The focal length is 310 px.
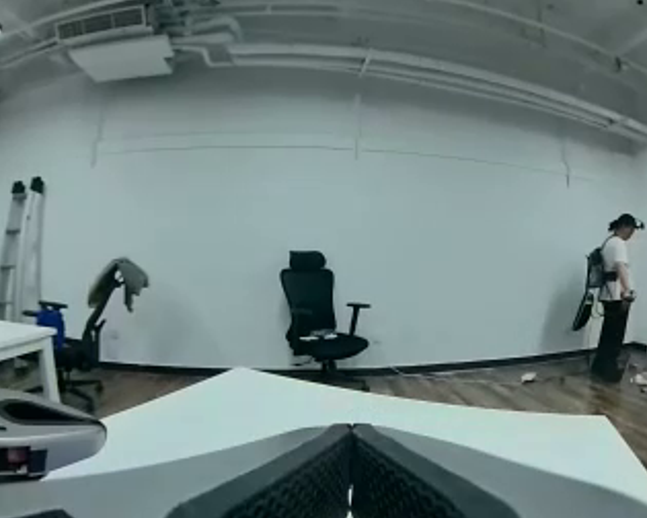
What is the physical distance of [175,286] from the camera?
8.677 feet

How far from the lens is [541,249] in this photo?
9.116 feet

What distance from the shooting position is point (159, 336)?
263.8 centimetres

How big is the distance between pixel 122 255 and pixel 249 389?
2.563 meters

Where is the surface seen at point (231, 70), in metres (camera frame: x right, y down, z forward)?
(-0.900, -1.779, 2.679)

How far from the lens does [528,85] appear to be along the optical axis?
7.385 feet

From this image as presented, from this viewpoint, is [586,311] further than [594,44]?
Yes

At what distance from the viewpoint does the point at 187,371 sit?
264.1cm

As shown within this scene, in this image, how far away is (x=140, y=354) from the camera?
8.622ft

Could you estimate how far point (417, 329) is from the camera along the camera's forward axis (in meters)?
2.739

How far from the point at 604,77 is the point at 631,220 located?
1940 millimetres

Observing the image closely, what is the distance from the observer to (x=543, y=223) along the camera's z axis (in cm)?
278.2

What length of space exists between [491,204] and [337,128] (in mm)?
1657

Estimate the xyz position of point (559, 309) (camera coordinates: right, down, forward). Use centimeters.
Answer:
(255.0, 53.5, 278.4)

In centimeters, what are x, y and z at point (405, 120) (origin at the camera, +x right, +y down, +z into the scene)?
(75.9, -132.5, 274.4)

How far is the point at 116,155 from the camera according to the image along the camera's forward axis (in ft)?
8.633

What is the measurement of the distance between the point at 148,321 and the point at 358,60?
287.9 centimetres

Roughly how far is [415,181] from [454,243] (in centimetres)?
68.6

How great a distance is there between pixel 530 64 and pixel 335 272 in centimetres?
304.8
